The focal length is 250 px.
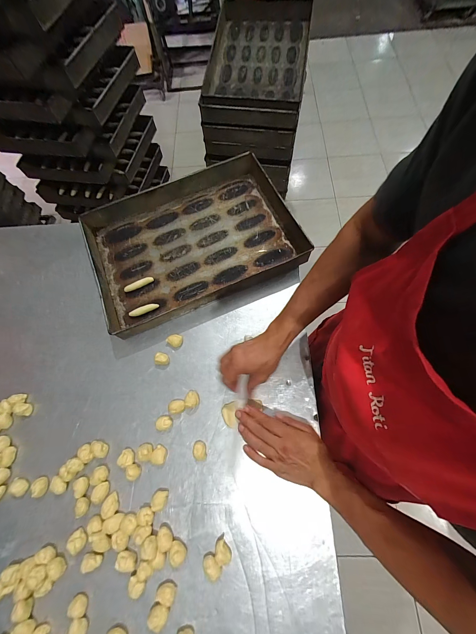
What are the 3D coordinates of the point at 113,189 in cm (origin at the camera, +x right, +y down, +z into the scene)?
(-52.3, -53.7, 105.8)

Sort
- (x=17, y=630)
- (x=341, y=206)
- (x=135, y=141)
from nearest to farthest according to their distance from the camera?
(x=17, y=630) → (x=135, y=141) → (x=341, y=206)

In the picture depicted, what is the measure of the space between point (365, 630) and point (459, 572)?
4.169 feet

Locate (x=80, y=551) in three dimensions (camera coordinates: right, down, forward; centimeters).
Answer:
(-28.7, 42.7, 45.9)

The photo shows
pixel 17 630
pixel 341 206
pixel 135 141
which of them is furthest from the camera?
pixel 341 206

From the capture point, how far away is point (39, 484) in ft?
1.604

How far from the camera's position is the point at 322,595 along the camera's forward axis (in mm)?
423

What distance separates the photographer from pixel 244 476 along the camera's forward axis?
493 millimetres

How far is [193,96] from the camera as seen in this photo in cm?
197.8

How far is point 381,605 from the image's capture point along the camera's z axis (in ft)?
3.485

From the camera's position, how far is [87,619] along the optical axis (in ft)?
1.404

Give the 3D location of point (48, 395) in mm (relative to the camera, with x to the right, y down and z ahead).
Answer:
(-422, 174, 559)

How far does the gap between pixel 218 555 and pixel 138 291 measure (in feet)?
1.845

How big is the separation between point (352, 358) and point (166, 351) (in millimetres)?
406

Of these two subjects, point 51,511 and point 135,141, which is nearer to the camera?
point 51,511

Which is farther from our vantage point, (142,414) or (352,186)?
(352,186)

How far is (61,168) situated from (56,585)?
1.203 metres

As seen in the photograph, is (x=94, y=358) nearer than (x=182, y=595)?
No

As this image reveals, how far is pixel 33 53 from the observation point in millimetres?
683

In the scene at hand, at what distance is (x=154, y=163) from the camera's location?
3.833 feet

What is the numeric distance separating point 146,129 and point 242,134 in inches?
18.03

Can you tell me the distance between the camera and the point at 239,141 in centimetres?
95.9

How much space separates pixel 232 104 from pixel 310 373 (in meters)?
0.934
